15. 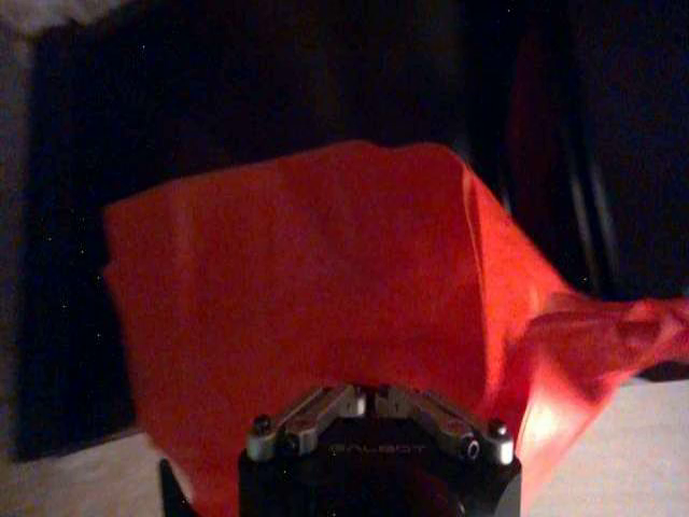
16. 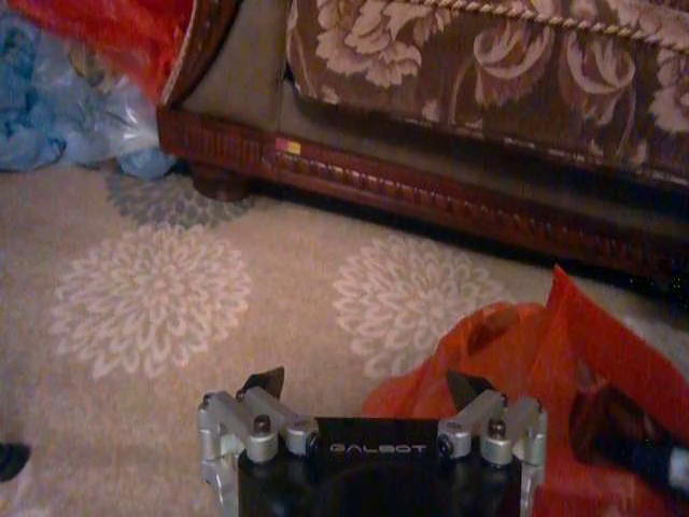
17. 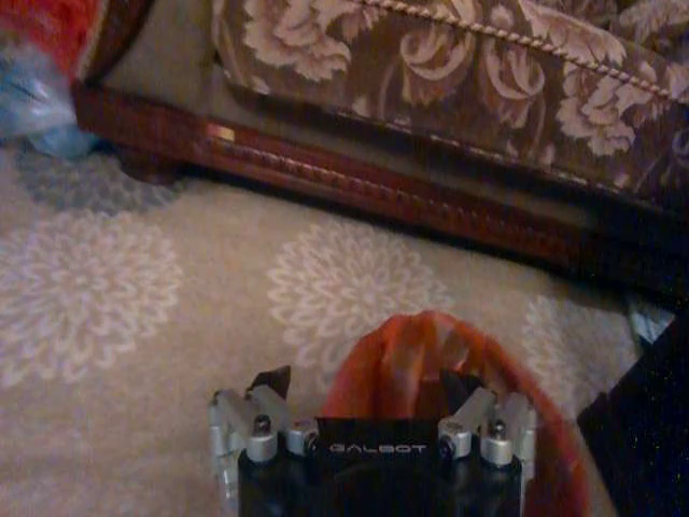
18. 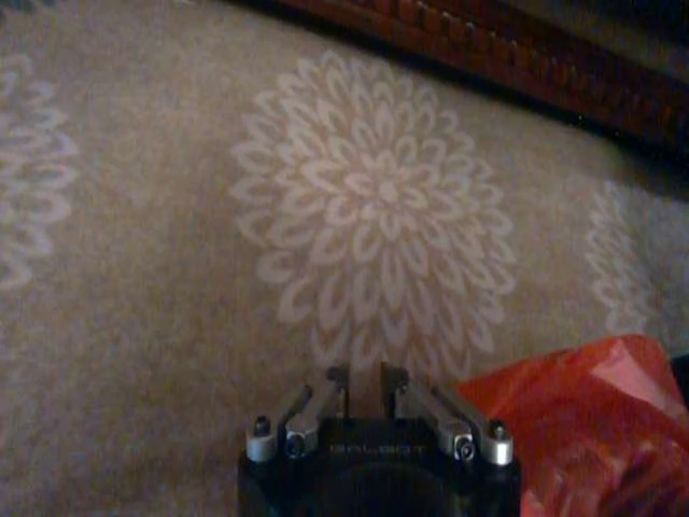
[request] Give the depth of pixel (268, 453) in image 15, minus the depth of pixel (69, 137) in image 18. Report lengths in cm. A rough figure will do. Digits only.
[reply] -28
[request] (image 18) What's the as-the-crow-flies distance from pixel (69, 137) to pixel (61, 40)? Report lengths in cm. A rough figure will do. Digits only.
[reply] 12
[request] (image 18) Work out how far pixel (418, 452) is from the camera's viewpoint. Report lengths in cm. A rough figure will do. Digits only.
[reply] 12
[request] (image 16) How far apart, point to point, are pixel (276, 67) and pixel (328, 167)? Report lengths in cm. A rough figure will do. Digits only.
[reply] 19
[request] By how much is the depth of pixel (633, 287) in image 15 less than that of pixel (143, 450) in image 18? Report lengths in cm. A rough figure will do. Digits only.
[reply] 5
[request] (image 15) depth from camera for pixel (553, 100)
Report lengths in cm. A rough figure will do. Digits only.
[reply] 31
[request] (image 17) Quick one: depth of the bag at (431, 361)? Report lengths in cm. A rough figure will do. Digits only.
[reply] 38
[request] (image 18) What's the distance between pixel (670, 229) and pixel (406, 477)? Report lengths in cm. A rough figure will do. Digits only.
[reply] 91
